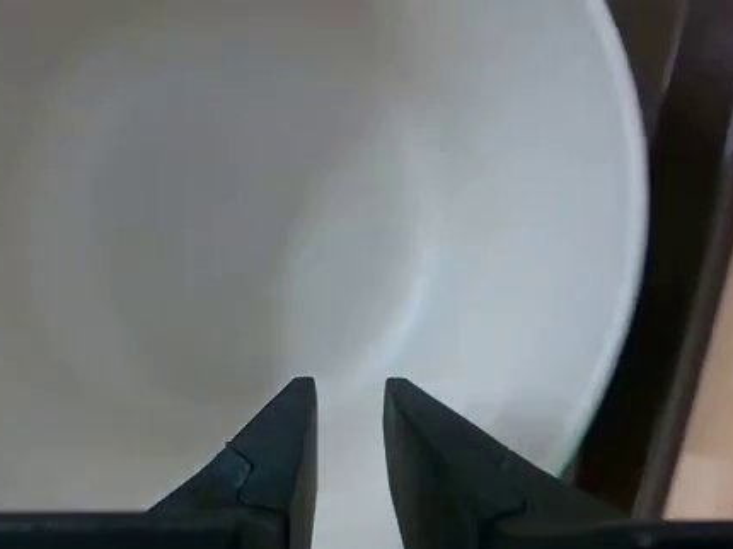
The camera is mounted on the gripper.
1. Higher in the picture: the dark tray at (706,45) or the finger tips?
The dark tray at (706,45).
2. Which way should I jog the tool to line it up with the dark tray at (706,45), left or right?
Right.
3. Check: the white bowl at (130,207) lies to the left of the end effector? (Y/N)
Y
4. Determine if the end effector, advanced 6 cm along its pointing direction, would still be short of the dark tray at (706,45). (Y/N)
Y
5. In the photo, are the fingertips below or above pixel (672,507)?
Above.
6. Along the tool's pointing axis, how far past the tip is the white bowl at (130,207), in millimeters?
69 mm forward.
